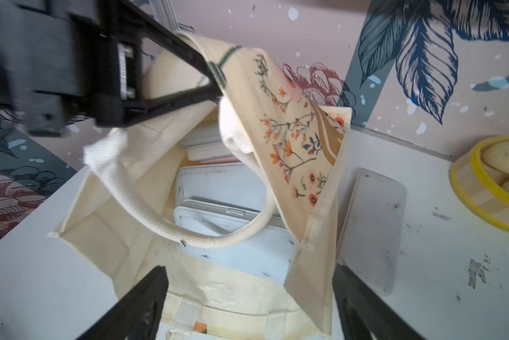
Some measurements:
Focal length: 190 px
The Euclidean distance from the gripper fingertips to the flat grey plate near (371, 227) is 32.6 centimeters.
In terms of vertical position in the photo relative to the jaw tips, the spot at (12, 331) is further down.
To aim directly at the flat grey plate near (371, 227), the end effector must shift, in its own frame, down.
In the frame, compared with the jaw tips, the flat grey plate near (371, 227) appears higher.
